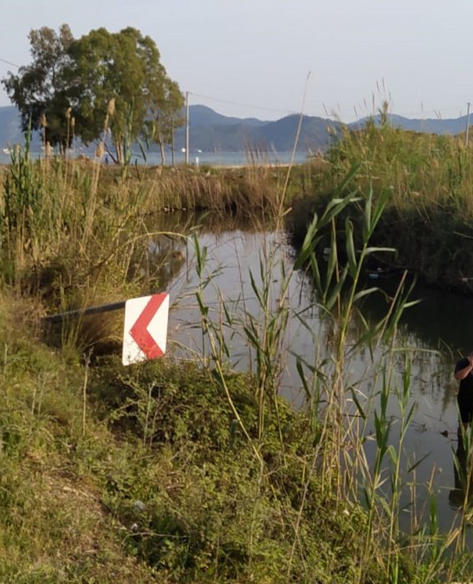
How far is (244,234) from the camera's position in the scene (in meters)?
25.7

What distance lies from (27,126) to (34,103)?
4762cm

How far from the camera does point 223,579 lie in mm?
4597

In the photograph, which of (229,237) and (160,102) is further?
(160,102)

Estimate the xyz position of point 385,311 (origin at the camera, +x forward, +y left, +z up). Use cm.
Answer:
(1650, -273, -36)

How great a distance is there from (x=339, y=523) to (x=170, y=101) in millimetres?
55396

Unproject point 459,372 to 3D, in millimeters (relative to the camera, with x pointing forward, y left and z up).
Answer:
(7674, -1882, -679)

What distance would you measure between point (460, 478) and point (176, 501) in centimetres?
225

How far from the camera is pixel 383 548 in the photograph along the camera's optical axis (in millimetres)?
5614

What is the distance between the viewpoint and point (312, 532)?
538 cm

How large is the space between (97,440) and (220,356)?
132 cm

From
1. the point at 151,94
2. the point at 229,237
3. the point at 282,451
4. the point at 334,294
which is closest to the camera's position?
the point at 334,294

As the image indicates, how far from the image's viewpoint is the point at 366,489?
5144 millimetres

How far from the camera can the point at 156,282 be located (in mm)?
11453

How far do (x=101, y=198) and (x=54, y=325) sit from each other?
2.37 m

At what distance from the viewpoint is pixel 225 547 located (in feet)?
15.8

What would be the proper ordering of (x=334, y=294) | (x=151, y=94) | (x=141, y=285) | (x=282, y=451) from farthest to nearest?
1. (x=151, y=94)
2. (x=141, y=285)
3. (x=282, y=451)
4. (x=334, y=294)

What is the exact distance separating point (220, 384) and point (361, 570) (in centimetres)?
282

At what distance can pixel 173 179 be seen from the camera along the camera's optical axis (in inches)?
1197

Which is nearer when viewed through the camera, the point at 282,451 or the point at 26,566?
the point at 26,566

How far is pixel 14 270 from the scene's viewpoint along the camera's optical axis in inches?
419

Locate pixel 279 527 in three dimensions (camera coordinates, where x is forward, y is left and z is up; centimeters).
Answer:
(532, -25, -138)

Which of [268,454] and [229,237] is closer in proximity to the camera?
[268,454]
